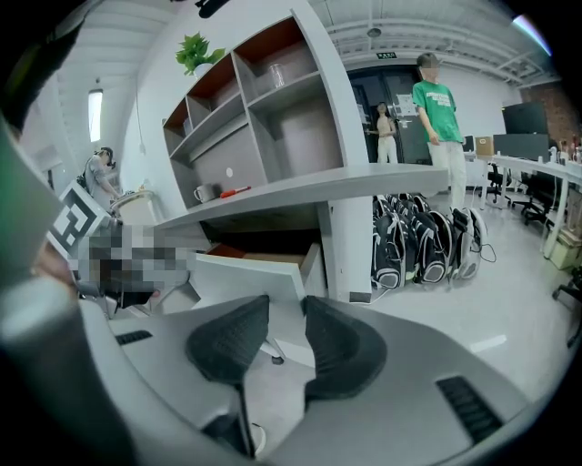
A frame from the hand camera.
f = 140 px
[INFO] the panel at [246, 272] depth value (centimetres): 10.8
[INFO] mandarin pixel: Mandarin not visible.
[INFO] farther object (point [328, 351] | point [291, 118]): point [291, 118]
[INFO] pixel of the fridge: Fridge not visible.
